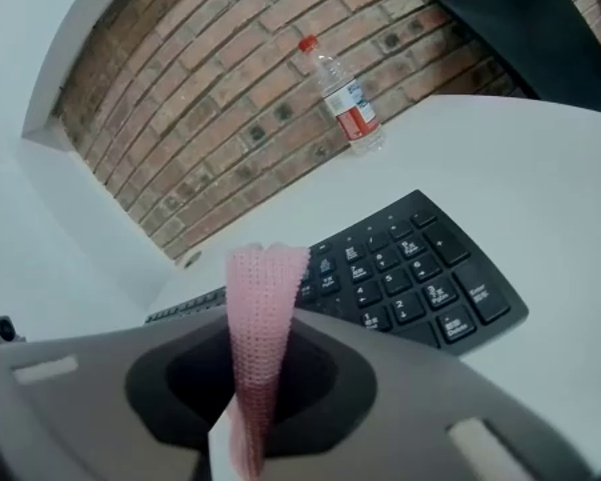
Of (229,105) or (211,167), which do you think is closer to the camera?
(229,105)

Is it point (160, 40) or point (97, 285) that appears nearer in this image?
point (160, 40)

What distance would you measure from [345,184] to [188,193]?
41.4cm

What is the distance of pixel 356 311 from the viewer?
0.13 metres

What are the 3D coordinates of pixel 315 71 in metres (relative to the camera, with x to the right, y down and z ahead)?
(0.036, -0.273, 0.265)

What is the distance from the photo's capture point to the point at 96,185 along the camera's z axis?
433 millimetres

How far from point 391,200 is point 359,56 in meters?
0.35

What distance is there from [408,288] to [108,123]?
0.73m

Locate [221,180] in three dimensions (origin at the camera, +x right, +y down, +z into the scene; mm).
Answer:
(-197, -150, 466)

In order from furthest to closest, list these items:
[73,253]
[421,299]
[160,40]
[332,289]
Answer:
[73,253] → [160,40] → [332,289] → [421,299]

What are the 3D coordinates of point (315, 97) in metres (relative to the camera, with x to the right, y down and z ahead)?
(0.042, -0.300, 0.369)

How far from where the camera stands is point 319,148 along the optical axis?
17.03 inches

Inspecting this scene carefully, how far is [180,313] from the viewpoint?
246 mm

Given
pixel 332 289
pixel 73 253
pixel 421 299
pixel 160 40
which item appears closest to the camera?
pixel 421 299

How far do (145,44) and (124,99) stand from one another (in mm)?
157

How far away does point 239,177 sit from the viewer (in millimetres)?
464

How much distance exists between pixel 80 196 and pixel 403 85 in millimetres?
932

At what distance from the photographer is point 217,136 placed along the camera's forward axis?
0.40 m

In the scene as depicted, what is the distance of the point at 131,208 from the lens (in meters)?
0.50

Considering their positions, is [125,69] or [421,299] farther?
[125,69]

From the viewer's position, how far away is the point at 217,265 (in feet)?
1.24

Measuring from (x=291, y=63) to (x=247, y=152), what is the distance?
0.22m

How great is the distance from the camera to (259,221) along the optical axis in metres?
0.42
